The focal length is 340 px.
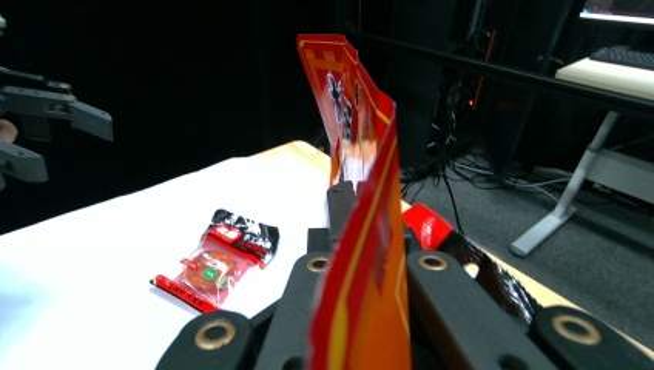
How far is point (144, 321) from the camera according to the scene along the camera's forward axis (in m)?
0.381

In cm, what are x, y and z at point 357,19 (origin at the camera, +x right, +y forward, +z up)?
(13.0, 142.3, 70.6)

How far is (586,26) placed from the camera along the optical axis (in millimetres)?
1501

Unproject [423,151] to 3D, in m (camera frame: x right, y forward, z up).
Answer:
(0.502, 1.740, 0.172)

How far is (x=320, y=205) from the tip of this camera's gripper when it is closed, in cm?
46.1

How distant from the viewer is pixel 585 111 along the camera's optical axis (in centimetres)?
165.8

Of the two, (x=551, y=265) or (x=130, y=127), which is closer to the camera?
(x=130, y=127)

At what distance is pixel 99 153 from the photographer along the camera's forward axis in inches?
44.55

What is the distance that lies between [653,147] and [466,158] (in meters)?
0.829

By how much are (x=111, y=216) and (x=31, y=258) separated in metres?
0.108

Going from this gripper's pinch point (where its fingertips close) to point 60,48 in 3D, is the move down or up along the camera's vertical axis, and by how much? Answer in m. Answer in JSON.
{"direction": "up", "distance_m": 0.399}

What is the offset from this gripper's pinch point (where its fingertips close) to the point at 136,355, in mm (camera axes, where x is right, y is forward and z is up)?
(-209, 237, -173)

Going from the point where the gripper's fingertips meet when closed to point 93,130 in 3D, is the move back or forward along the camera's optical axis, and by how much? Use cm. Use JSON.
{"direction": "forward", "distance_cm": 19.2}

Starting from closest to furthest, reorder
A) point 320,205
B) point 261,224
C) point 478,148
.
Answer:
point 261,224, point 320,205, point 478,148

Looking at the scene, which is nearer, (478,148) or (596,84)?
(596,84)

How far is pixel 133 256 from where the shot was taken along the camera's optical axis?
0.461 m

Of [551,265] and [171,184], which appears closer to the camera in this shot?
[171,184]

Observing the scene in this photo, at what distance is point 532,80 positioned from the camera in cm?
93.6

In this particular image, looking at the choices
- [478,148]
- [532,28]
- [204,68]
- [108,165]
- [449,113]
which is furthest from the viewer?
[478,148]

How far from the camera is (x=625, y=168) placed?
4.457 ft

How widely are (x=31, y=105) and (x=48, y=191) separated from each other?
99.3 centimetres

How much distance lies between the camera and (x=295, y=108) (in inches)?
64.82

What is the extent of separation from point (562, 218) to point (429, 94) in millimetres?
848

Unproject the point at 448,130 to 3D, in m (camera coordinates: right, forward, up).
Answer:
(0.674, 1.856, 0.303)

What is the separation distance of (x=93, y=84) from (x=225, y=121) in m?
0.504

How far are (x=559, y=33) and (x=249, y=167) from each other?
1339mm

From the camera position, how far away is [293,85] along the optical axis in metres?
1.582
